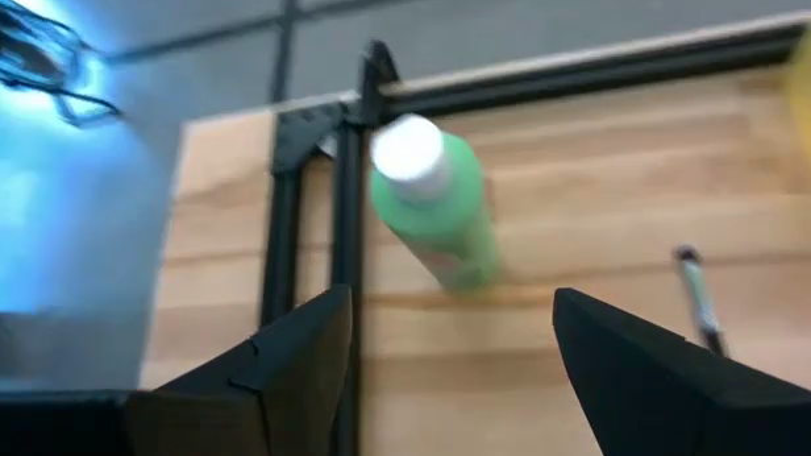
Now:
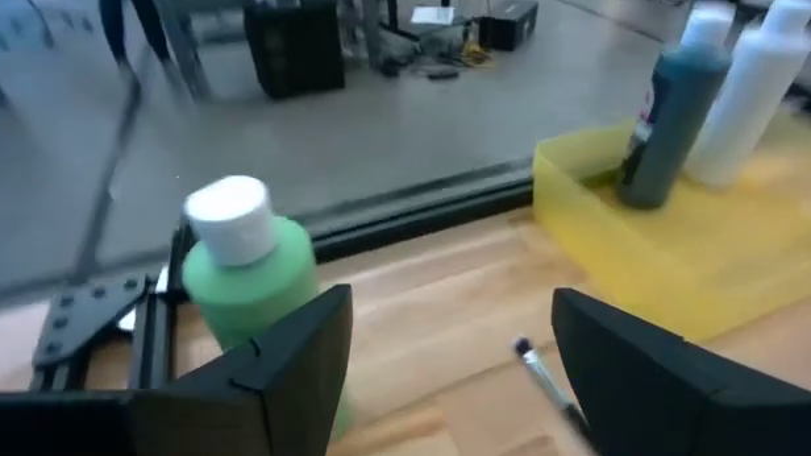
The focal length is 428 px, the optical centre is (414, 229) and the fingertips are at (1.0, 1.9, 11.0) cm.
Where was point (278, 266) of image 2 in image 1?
[449, 207]
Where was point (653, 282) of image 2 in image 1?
out of view
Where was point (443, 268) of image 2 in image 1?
[625, 140]
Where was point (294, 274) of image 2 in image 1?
[462, 214]
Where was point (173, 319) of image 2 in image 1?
[361, 148]
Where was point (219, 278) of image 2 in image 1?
[399, 207]
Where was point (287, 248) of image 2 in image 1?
[460, 187]
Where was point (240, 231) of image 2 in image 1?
[418, 186]
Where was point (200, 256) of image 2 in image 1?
[382, 183]
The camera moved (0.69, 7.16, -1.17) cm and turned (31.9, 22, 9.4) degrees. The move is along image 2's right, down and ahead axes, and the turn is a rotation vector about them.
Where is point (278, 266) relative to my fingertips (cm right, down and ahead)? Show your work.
In image 1: (449, 207)
Lens distortion: small
Without the rotation = (449, 207) rotated by (-31.9, -22, -9.4) degrees = (287, 482)
Shift in y = 482 - 266 = 216 px
Pixels from centre = 482 - 229 = 253 px
Depth = (focal length · move down - pixels from centre · move ahead) / shift = (428 · 7.16 - 253 · (-1.17)) / 216 = (3064.48 - (-296.01)) / 216 = 3360.49 / 216 = 15.6 cm
Right of the camera = (x - centre x) · depth / focal length = (278 - 414) · 15.6 / 428 = -5.0 cm
Down from the camera = (y - centre y) · depth / focal length = (266 - 229) · 15.6 / 428 = 1.3 cm
From the fingertips = (right, down, depth) - fingertips = (-5.0, 1.3, 15.6) - (1.0, 1.9, 11.0) = (-6.0, -0.6, 4.6) cm
Between the fingers? no
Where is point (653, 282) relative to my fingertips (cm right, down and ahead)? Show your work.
In image 1: out of view, so can't triangulate
Estimated depth ≈ 26.7 cm
Right of the camera ≈ 15.1 cm
Down from the camera ≈ 3.3 cm
From the fingertips = (right, down, depth) - fingertips = (15.1, 3.3, 26.7) - (1.0, 1.9, 11.0) = (14.1, 1.4, 15.7) cm
Between the fingers? no
